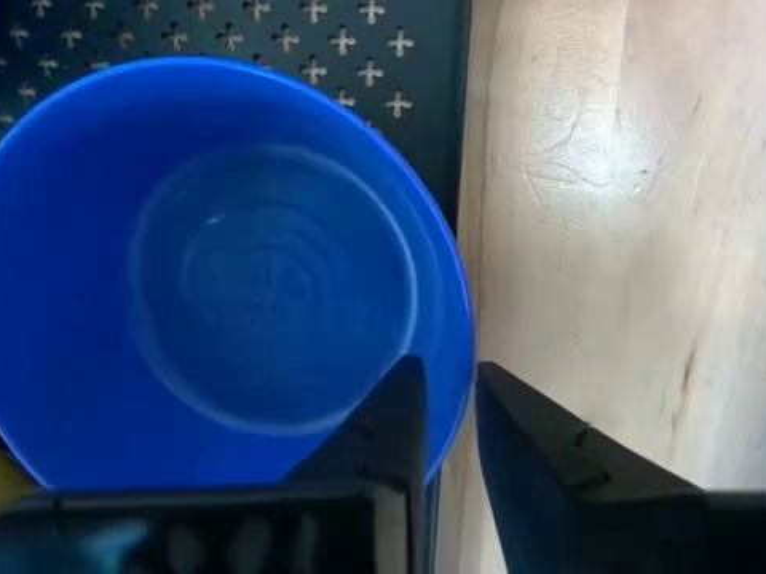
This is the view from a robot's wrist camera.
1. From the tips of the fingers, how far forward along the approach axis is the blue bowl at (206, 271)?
Around 5.4 centimetres
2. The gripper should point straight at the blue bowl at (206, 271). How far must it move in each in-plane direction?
Left by 7.2 centimetres, then up by 0.7 centimetres
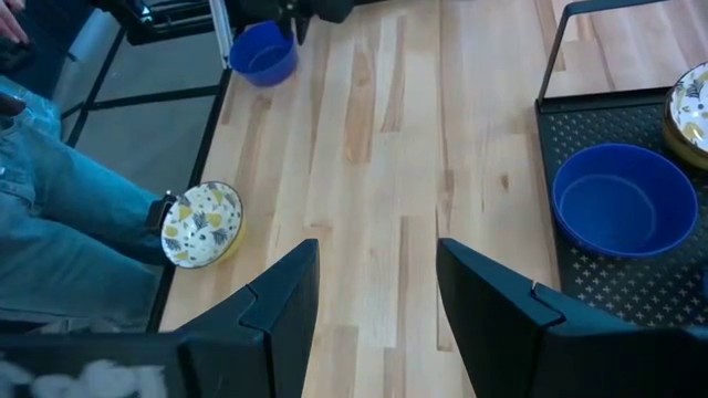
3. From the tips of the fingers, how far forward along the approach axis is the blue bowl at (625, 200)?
Around 26.4 centimetres
